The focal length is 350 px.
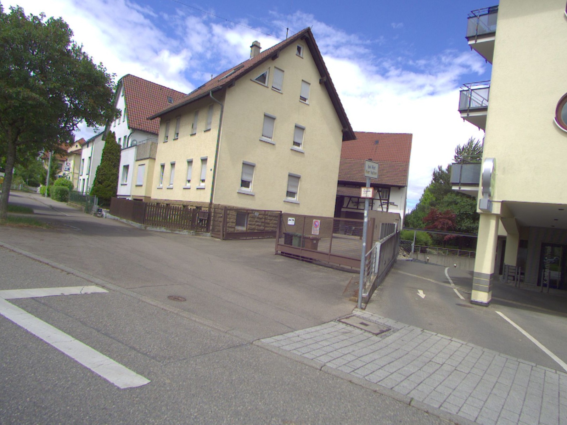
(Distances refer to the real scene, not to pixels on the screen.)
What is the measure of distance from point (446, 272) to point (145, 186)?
21375 mm

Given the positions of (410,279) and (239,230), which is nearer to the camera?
(410,279)

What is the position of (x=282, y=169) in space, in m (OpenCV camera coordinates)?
(-0.02, -2.47, 21.28)

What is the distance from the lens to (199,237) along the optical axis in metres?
17.8

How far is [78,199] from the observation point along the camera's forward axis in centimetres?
3420

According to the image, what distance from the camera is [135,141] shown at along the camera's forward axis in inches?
1256

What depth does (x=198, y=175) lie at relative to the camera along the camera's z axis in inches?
809

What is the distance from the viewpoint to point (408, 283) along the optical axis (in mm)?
12578

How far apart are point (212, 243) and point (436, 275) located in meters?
11.3

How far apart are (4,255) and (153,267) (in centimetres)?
299

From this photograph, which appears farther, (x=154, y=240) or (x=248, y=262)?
(x=154, y=240)

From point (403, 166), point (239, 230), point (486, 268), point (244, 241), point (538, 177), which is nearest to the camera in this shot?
point (538, 177)

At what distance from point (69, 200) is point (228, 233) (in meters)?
28.7

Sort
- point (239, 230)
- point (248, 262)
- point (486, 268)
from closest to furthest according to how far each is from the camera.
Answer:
point (486, 268)
point (248, 262)
point (239, 230)

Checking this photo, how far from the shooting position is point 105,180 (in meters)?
31.6

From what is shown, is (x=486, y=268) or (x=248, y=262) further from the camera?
(x=248, y=262)

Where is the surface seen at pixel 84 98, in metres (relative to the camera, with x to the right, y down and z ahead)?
(-6.88, -3.78, 12.73)

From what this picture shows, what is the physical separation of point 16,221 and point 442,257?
29.0 metres

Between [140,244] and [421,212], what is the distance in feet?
122

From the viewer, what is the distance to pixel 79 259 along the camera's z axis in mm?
8394

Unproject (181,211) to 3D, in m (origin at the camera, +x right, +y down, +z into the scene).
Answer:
(-5.16, -0.05, 18.18)

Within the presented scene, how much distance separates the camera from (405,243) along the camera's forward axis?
30.2 metres

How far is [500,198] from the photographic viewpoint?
9424 millimetres
